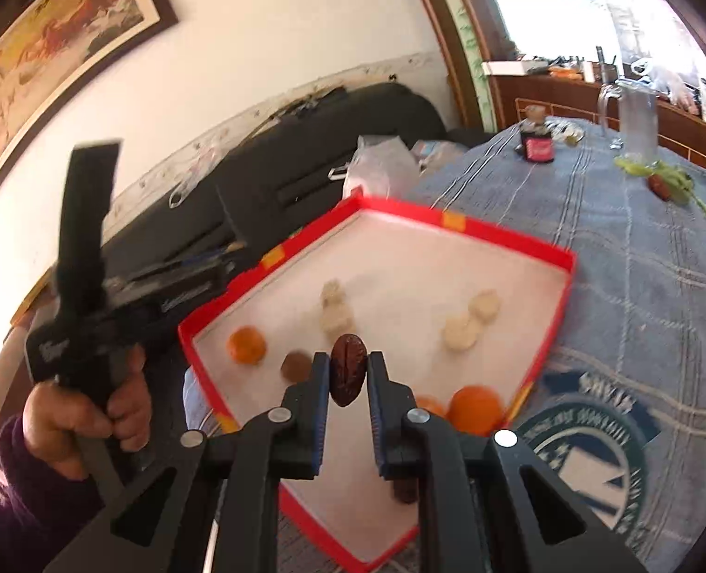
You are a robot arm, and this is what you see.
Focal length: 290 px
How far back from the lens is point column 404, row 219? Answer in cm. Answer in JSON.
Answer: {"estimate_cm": 30.8}
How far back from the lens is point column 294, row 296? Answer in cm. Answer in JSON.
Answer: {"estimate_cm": 26.9}
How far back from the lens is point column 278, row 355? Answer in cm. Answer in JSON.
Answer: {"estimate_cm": 22.0}
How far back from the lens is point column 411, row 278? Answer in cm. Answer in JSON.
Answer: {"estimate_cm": 24.4}
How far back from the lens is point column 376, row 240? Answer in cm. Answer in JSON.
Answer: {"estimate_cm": 30.1}
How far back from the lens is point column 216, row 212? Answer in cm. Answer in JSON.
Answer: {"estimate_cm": 91.0}
